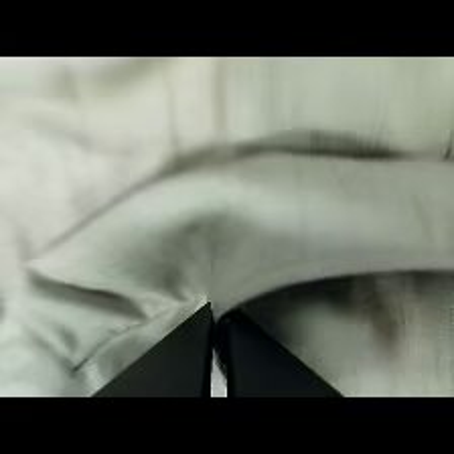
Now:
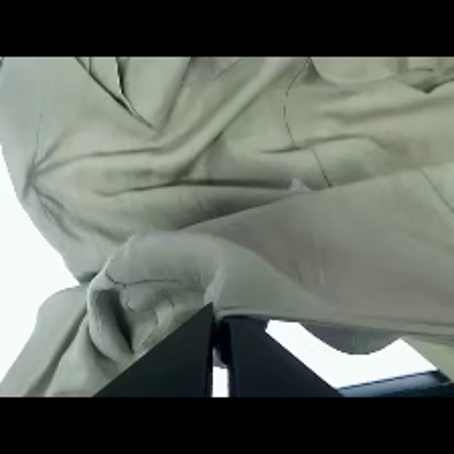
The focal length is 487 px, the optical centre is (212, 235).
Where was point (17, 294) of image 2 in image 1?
out of view
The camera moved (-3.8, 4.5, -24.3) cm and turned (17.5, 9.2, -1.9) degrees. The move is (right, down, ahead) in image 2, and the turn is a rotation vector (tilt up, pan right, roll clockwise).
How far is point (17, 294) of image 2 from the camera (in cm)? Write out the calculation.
Match in image 1: out of view, so can't triangulate
Estimated depth ≈ 43.2 cm
